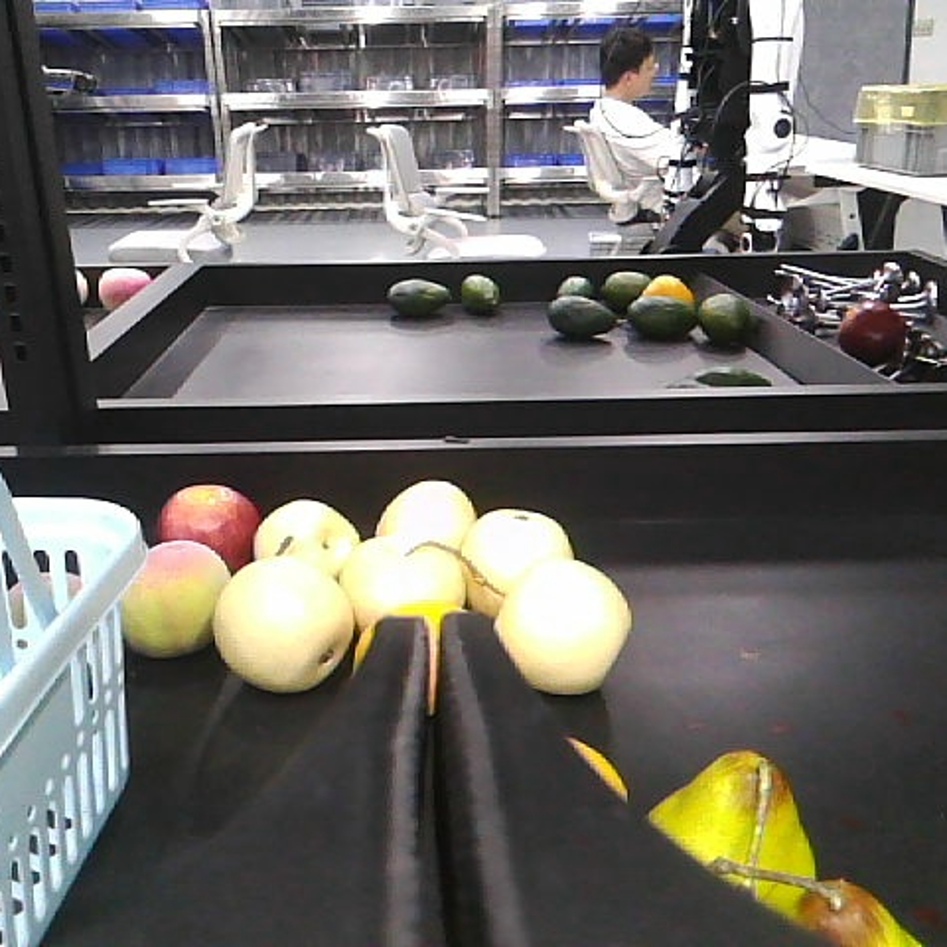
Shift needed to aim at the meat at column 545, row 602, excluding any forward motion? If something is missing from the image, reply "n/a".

n/a

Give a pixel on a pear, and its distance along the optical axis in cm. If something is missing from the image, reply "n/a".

column 736, row 817, 40.0 cm

